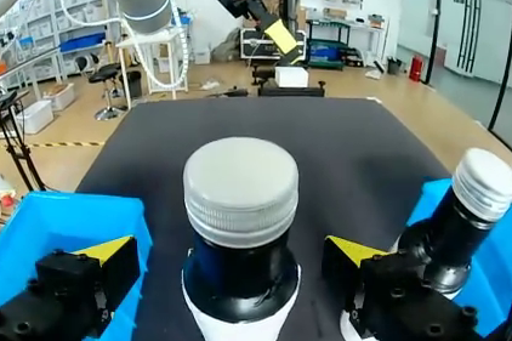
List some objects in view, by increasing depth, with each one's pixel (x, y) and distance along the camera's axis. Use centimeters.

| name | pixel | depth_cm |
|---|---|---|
| white storage box | [39, 114] | 199.2 |
| black stool | [107, 73] | 207.9 |
| white storage box | [61, 100] | 236.5 |
| white storage box | [285, 77] | 237.8 |
| blue plastic bin | [90, 40] | 314.2 |
| red fire extinguisher | [416, 63] | 330.4 |
| white storage box | [200, 57] | 376.6 |

